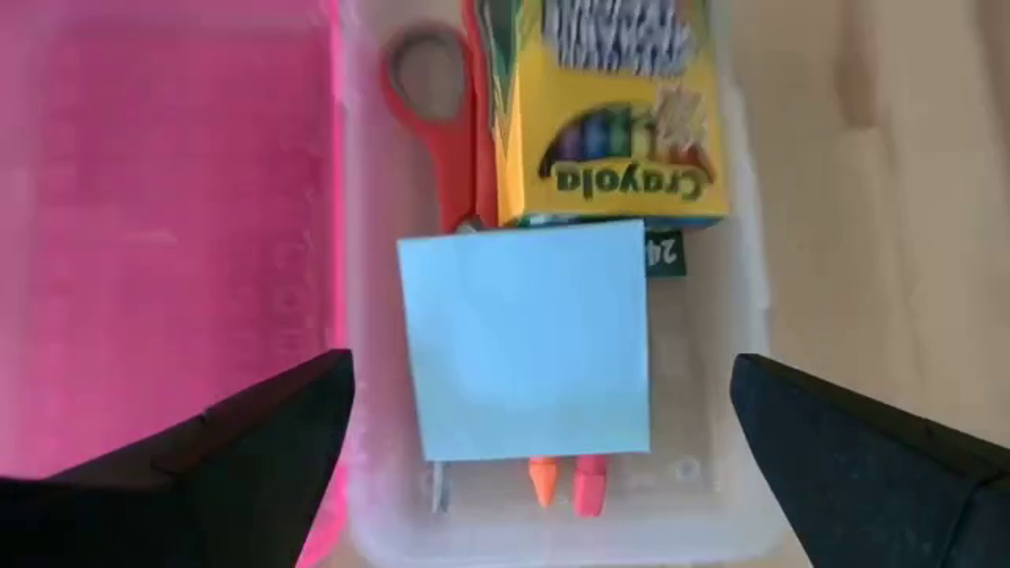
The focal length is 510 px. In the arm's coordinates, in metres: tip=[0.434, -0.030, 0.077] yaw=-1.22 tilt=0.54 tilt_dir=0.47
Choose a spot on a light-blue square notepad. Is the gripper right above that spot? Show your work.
Light-blue square notepad: pixel (524, 298)
Spot straight below the gripper: (553, 380)
Offset right in the image ≈ -0.008 m
Offset up in the image ≈ 0.024 m
Image right, in the arm's axes = (cos(yaw), sin(yaw)) = (cos(-1.22), sin(-1.22)) = (0.344, -0.939)
Image up, in the arm's axes = (-sin(yaw), cos(yaw)) = (0.939, 0.344)
Move = offset right × image right + offset up × image up = -0.008 × (0.344, -0.939) + 0.024 × (0.939, 0.344) = (0.020, 0.016) m
Target = tip + move = (0.434, -0.030) + (0.020, 0.016) = (0.454, -0.014) m
Length of the move = √(0.020² + 0.016²) = 0.026 m
Lined up (within 0.02 m)? 0.026 ≥ 0.02, so no
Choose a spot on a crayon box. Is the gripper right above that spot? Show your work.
Crayon box: pixel (608, 128)
Spot straight below the gripper: (553, 380)
Offset right in the image ≈ 0.018 m
Offset up in the image ≈ 0.075 m
Image right, in the arm's axes = (cos(yaw), sin(yaw)) = (cos(-1.22), sin(-1.22)) = (0.344, -0.939)
Image up, in the arm's axes = (-sin(yaw), cos(yaw)) = (0.939, 0.344)
Move = offset right × image right + offset up × image up = 0.018 × (0.344, -0.939) + 0.075 × (0.939, 0.344) = (0.077, 0.009) m
Target = tip + move = (0.434, -0.030) + (0.077, 0.009) = (0.511, -0.021) m
Length of the move = √(0.077² + 0.009²) = 0.078 m
Lined up (within 0.02 m)? 0.078 ≥ 0.02, so no
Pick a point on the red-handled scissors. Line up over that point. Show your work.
Red-handled scissors: pixel (430, 101)
Spot straight below the gripper: (553, 380)
Offset right in the image ≈ -0.047 m
Offset up in the image ≈ 0.112 m
Image right, in the arm's axes = (cos(yaw), sin(yaw)) = (cos(-1.22), sin(-1.22)) = (0.344, -0.939)
Image up, in the arm's axes = (-sin(yaw), cos(yaw)) = (0.939, 0.344)
Move = offset right × image right + offset up × image up = -0.047 × (0.344, -0.939) + 0.112 × (0.939, 0.344) = (0.089, 0.083) m
Target = tip + move = (0.434, -0.030) + (0.089, 0.083) = (0.523, 0.053) m
Length of the move = √(0.089² + 0.083²) = 0.122 m
Lined up before moving (within 0.02 m)? 0.122 ≥ 0.02, so no
